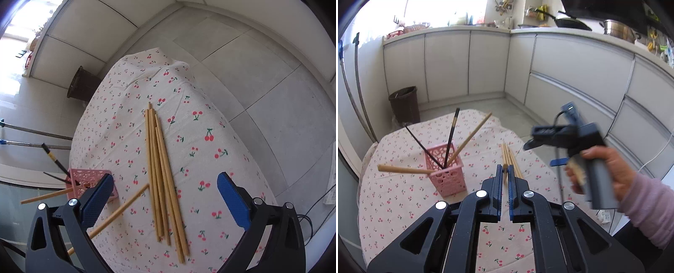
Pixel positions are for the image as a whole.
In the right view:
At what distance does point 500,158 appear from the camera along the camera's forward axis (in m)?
0.38

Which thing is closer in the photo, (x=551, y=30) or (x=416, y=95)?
(x=551, y=30)

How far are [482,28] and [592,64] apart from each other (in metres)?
0.94

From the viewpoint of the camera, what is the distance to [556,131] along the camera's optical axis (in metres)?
0.20

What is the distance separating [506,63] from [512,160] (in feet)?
3.75

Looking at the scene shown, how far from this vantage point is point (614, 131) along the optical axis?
48.1cm

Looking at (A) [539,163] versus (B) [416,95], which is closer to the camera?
(A) [539,163]

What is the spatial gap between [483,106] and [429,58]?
0.70 metres

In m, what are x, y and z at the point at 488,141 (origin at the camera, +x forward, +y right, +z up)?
(0.432, -0.058, -0.015)

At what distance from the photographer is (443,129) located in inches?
17.70

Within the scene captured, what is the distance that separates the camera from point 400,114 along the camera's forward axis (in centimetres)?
71.7

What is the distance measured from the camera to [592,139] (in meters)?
0.17

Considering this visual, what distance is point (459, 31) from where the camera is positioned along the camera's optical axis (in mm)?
763

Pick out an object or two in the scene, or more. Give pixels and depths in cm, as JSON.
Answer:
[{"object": "pink basket", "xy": [447, 172], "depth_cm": 21.7}]

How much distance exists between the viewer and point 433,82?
95.2 cm

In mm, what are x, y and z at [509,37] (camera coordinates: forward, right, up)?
(998, 39, 978)

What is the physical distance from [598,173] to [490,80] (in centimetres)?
127.5

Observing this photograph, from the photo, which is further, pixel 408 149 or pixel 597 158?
pixel 408 149
